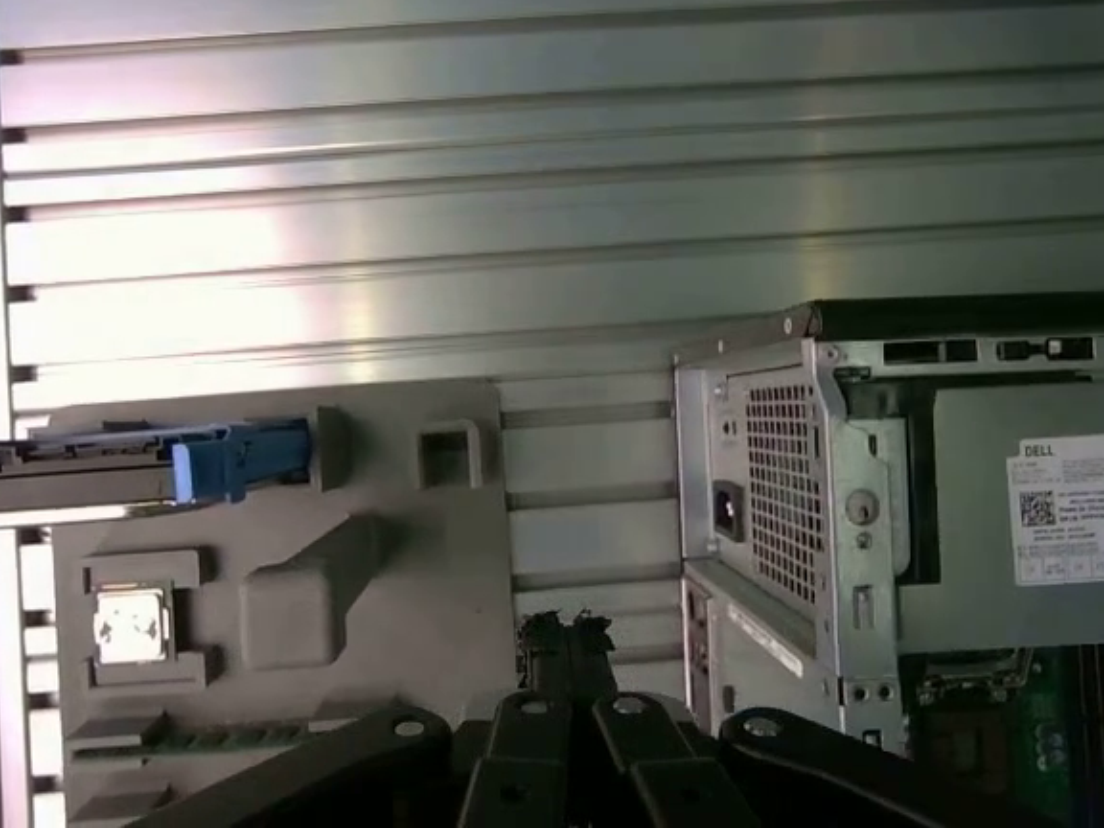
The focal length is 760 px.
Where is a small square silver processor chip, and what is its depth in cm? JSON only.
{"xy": [129, 623], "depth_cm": 34.5}
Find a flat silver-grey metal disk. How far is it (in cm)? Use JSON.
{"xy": [77, 476], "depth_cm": 21.5}
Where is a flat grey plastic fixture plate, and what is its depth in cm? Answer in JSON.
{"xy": [403, 562], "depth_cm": 36.3}
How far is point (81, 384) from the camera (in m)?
0.368
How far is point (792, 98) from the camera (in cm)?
38.3
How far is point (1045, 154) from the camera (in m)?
0.385
